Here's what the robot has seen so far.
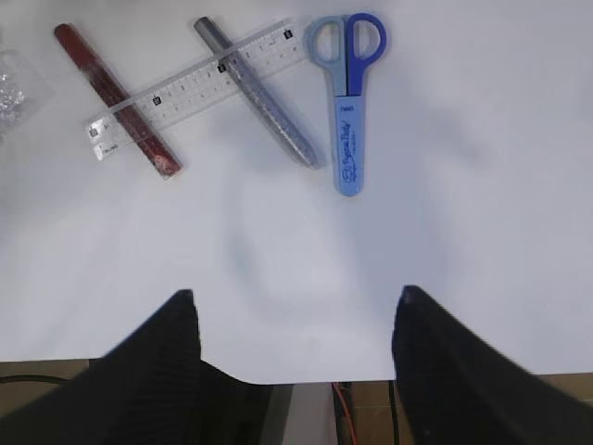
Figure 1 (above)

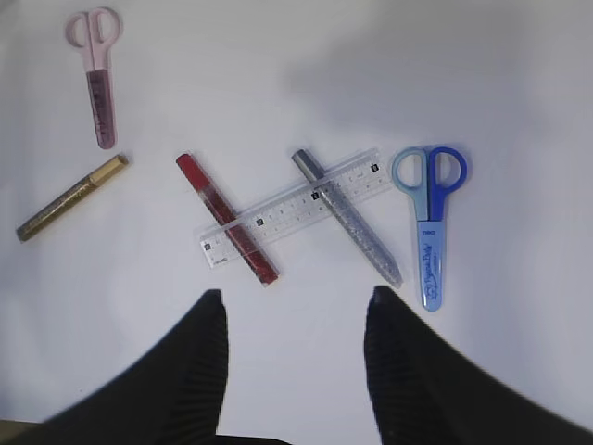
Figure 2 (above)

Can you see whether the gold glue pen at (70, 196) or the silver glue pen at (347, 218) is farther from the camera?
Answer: The more distant is the gold glue pen.
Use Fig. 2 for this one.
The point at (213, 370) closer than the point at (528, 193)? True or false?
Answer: True
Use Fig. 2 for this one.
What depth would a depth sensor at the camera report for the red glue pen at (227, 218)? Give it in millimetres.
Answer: It's roughly 375 mm from the lens.
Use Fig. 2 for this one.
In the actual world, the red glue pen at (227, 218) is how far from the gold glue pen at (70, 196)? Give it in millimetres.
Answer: Estimated: 152 mm.
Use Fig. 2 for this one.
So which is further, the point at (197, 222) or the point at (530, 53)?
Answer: Looks like the point at (197, 222).
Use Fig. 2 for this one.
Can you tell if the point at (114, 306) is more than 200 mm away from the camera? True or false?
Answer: True
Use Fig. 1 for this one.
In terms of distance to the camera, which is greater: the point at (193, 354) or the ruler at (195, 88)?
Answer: The ruler at (195, 88) is further away.
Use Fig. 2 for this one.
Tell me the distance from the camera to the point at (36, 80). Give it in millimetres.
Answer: Its depth is about 424 mm.
